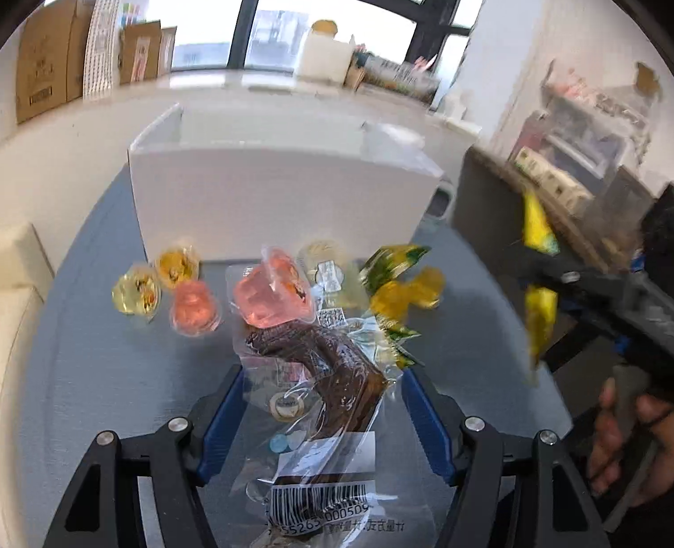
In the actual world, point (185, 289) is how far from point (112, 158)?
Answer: ~495 mm
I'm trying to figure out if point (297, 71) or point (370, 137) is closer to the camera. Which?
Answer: point (370, 137)
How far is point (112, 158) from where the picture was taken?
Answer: ~399 mm
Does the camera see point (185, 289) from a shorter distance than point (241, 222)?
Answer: yes
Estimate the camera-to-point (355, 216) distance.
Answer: ~260 mm
